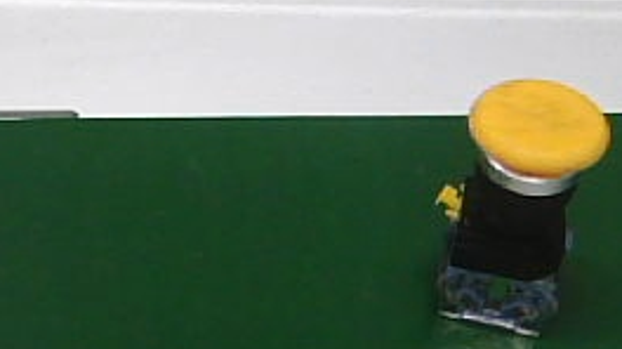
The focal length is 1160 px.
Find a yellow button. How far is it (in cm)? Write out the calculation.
Location: (538, 128)
Opposite edges: (470, 129), (609, 129)
Apparent size = 609 − 470 = 139 px
Physical size ≈ 3.9 cm
Depth = focal length × physical size ÷ apparent size = 1160 × 3.9 ÷ 139 = 32.5 cm
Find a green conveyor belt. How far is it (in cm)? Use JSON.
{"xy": [45, 277], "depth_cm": 37.6}
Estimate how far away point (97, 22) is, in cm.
59.1
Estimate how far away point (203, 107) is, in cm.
54.7
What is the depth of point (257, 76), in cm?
56.6
